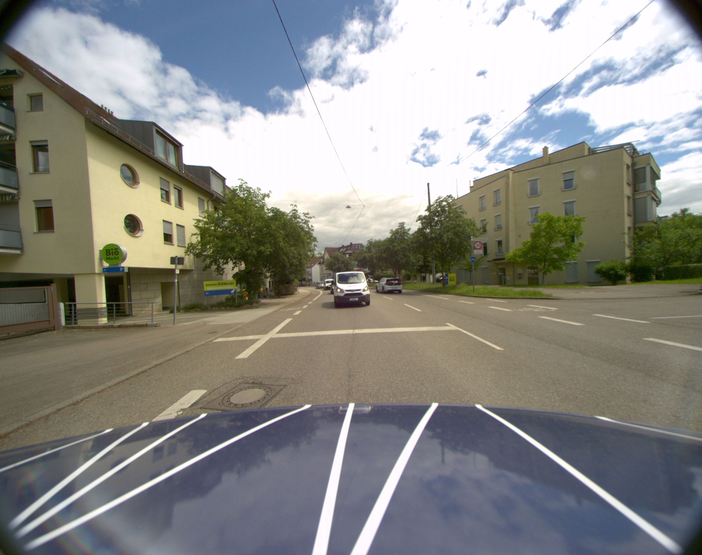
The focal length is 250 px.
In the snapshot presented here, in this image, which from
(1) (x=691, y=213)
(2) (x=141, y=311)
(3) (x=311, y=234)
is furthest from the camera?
(1) (x=691, y=213)

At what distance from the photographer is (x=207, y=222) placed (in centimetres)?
1856

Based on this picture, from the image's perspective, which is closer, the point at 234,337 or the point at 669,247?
the point at 234,337

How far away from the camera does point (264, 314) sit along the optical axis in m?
14.1

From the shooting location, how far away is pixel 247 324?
34.8ft

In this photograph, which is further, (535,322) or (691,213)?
(691,213)

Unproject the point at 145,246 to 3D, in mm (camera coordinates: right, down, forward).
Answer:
(-12177, -1959, 14493)

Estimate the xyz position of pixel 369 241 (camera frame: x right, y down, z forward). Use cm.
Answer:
(322, -737, 4713)

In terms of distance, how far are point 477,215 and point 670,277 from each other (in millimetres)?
17540

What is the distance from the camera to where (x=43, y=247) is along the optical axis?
1152 centimetres

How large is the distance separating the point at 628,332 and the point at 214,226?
22473 millimetres

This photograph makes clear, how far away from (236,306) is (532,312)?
17.3 metres

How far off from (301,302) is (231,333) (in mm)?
11720

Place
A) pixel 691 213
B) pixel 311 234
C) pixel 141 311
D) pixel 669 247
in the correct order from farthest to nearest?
1. pixel 691 213
2. pixel 669 247
3. pixel 311 234
4. pixel 141 311

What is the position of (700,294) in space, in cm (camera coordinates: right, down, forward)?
(1594, 63, 1129)

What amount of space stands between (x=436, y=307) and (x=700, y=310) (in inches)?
346

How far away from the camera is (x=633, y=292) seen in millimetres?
13240

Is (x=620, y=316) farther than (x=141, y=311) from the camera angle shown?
No

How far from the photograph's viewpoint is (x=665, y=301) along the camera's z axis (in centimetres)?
1065

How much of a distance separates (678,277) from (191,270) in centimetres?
3532

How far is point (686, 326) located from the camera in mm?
6611

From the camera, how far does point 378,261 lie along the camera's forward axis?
3841cm

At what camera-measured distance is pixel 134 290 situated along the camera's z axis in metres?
15.3
